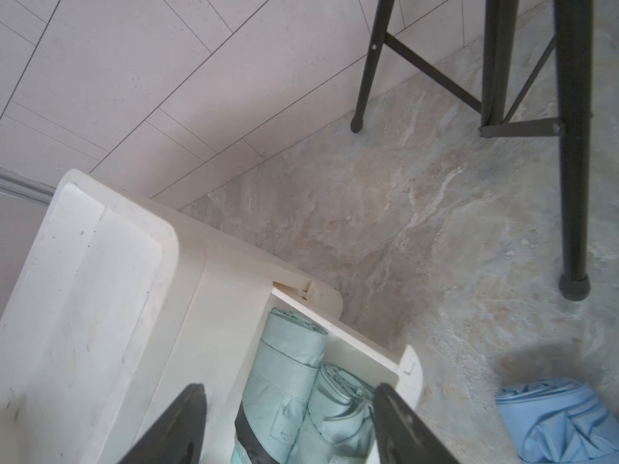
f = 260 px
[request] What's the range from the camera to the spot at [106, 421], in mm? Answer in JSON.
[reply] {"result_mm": 145}
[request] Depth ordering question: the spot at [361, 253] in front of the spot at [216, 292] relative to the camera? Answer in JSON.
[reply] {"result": false}
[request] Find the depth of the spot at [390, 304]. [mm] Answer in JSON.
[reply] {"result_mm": 327}
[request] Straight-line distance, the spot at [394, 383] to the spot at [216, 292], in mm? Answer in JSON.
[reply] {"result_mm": 167}
